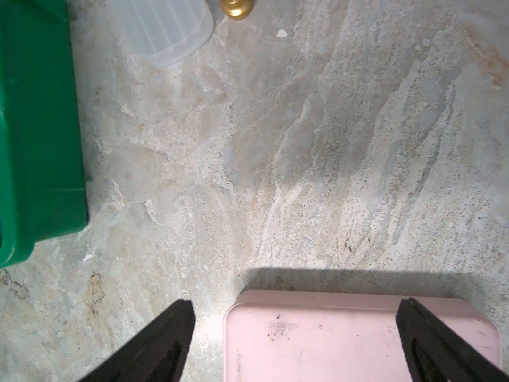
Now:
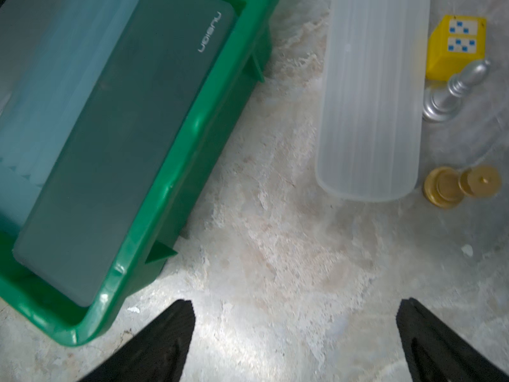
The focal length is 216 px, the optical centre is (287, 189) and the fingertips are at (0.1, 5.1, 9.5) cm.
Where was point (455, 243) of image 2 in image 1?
[271, 35]
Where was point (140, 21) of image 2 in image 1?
out of view
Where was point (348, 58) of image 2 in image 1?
out of view
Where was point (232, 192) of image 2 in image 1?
[102, 122]
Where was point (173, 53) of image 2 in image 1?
out of view
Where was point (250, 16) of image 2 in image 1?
out of view
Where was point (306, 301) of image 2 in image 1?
[197, 156]
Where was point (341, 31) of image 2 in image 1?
out of view
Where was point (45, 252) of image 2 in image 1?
out of view
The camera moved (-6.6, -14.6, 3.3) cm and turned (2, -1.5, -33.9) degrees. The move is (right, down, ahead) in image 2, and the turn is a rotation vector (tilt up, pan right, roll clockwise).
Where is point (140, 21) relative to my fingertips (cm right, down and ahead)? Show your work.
In image 1: out of view, so can't triangulate
Estimated depth ~ 15.5 cm
Right of the camera ~ -10.6 cm
Down from the camera ~ -11.2 cm
Offset = (right, down, depth) - fingertips = (-10.6, -11.2, 15.5) - (0.1, 5.1, 9.5) = (-10.7, -16.3, 6.0) cm
If I closed now, would that point be between the fingertips? no
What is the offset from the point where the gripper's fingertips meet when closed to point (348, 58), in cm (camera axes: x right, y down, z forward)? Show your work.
In image 1: out of view, so can't triangulate
Estimated depth ~ 17.0 cm
Right of the camera ~ 4.7 cm
Down from the camera ~ -9.6 cm
Offset = (right, down, depth) - fingertips = (4.7, -9.6, 17.0) - (0.1, 5.1, 9.5) = (4.6, -14.7, 7.5) cm
If I closed now, would that point be between the fingertips? no
